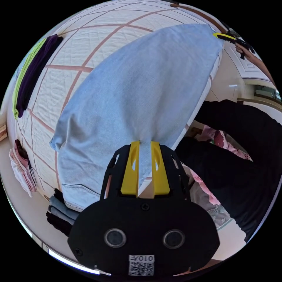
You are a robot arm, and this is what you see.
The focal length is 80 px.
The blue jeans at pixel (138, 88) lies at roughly 14cm from the camera.
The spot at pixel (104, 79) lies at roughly 12cm from the camera.
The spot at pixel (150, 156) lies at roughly 21cm from the camera.
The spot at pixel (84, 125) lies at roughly 15cm from the camera.
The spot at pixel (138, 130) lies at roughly 18cm from the camera.
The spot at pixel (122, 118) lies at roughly 16cm from the camera.
